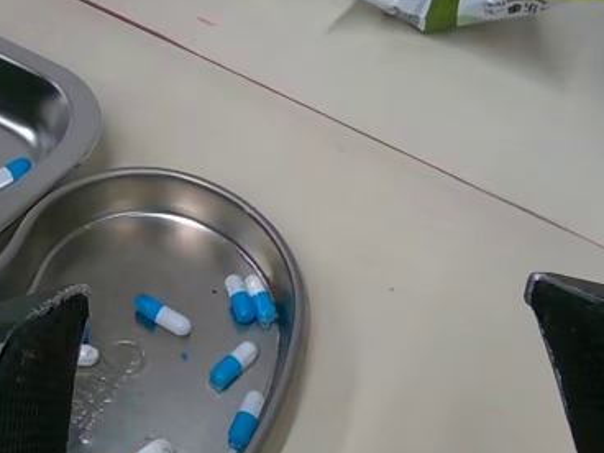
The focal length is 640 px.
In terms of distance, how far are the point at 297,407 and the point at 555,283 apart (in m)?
0.140

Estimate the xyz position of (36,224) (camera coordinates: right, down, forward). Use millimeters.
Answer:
(-99, -1, 231)

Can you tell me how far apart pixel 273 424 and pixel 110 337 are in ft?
0.233

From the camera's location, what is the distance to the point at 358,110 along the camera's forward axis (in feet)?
1.126

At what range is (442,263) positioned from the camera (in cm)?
28.0

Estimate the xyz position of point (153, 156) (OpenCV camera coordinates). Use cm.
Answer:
(-6.8, -3.2, 28.9)

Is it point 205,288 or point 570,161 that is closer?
point 205,288

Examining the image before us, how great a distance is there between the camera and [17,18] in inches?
13.47

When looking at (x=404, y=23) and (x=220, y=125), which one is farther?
(x=404, y=23)

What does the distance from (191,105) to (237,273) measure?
0.356 ft

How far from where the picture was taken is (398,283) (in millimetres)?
267

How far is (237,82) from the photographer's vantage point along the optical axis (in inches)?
13.38

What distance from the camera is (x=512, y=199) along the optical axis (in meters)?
0.320

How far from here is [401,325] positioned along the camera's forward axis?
0.827 feet

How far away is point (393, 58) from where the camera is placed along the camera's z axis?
386 mm

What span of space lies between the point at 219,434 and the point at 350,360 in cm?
5.7

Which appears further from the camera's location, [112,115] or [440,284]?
[112,115]

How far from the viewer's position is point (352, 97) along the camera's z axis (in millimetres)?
350

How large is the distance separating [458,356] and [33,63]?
0.733 ft

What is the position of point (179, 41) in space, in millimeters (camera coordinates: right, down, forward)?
(-68, -102, 356)

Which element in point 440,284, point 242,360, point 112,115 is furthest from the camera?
point 112,115

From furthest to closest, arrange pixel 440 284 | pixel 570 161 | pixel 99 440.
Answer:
pixel 570 161, pixel 440 284, pixel 99 440

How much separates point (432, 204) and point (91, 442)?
18.5 centimetres
